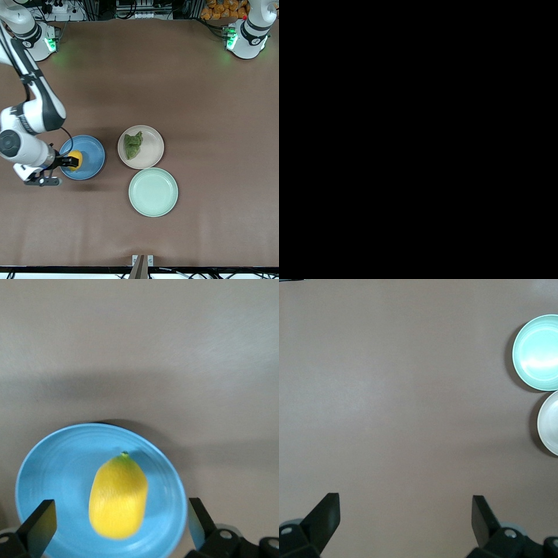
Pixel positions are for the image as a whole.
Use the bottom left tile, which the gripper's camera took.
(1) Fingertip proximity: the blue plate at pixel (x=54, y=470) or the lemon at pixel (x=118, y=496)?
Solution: the lemon
